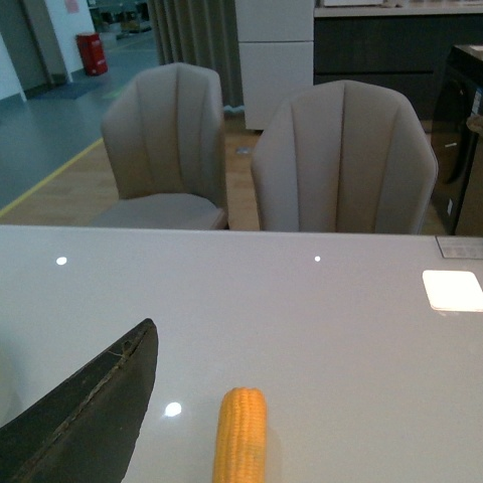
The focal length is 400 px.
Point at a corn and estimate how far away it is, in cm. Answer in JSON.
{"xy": [240, 436], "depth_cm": 38.5}
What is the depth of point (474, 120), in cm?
178.1
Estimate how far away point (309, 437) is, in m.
0.44
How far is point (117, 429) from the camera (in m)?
0.08
